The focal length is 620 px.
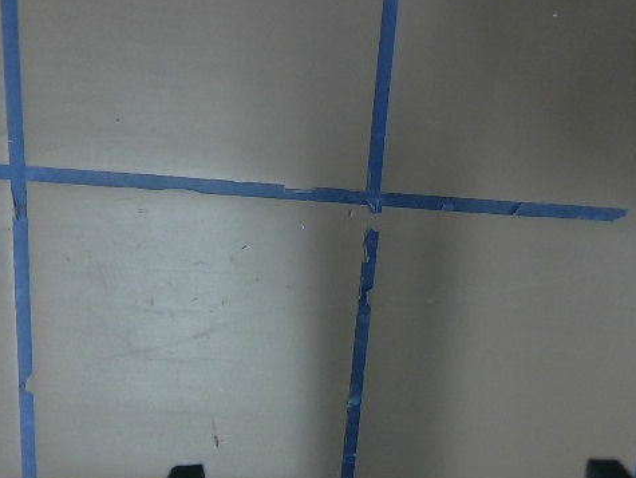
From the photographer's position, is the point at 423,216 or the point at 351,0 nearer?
the point at 351,0

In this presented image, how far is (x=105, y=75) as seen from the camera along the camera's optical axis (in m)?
0.407

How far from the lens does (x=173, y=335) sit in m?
0.448

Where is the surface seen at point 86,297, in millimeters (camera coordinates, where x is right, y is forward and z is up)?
(-162, 440, -41)

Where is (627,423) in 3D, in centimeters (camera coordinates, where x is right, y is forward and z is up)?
(24.4, 47.7, -14.6)

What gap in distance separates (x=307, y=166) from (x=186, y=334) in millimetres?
148

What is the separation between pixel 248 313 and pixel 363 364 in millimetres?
93

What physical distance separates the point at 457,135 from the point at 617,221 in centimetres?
13.5

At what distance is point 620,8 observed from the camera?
16.00 inches

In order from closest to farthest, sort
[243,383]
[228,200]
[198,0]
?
[198,0] → [228,200] → [243,383]

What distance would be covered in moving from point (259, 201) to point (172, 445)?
0.197 m

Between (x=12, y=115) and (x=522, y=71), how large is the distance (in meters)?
0.336

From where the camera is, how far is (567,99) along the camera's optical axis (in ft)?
1.374

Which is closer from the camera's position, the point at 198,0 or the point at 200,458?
the point at 198,0

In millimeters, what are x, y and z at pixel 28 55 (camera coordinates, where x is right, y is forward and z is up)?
(-183, 403, 116)

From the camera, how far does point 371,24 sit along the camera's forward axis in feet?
1.326

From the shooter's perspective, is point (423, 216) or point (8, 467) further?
point (8, 467)

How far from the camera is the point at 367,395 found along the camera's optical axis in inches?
18.26

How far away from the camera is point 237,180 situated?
42.4cm

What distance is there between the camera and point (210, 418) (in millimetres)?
464

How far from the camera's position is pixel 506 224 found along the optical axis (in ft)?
1.435

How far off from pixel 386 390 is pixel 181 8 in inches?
11.83

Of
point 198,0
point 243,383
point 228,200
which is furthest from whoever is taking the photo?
point 243,383
